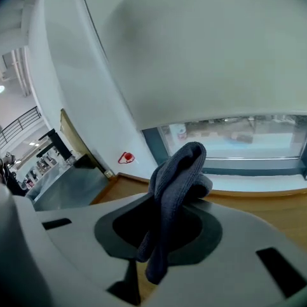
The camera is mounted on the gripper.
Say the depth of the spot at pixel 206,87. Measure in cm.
About 20.2cm

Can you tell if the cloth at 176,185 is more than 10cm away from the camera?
No

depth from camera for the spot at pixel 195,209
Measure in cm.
About 6.8cm

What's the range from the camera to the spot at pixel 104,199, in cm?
About 28.9cm

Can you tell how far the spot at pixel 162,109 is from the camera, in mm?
About 320mm

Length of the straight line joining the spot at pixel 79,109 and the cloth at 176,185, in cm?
About 39.0cm

